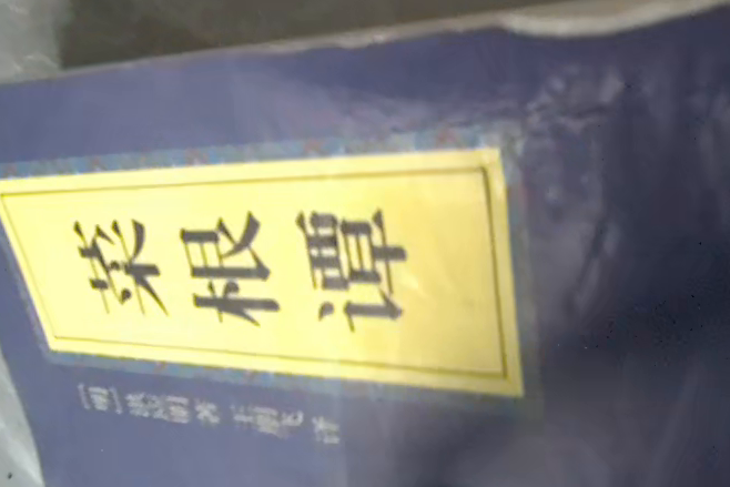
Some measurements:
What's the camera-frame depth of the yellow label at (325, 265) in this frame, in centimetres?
10.1 centimetres
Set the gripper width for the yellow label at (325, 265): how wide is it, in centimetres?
3.0 centimetres
